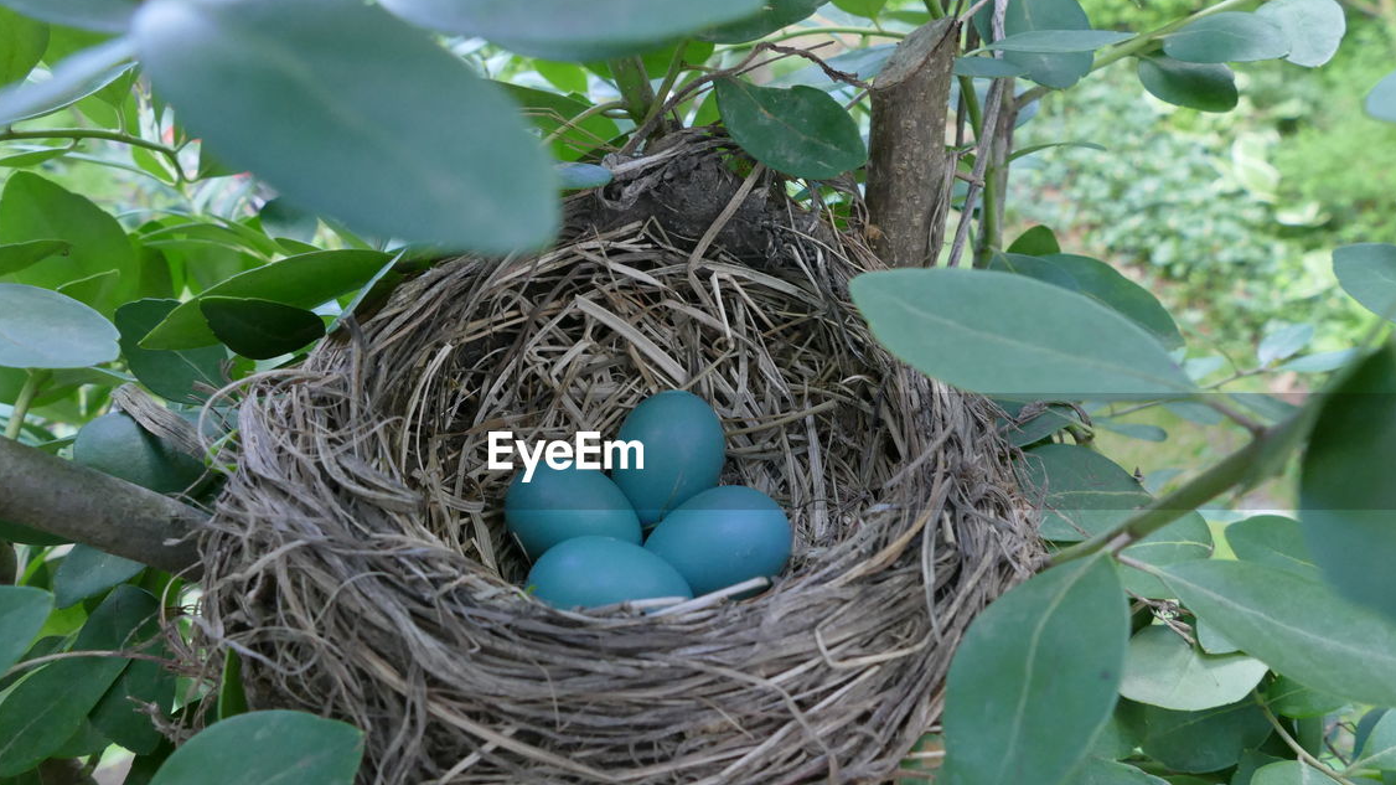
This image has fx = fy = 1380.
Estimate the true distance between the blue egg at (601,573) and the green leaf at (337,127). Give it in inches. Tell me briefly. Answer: Approximately 6.6 inches.
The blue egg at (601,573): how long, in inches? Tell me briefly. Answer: 1.3 inches or so.
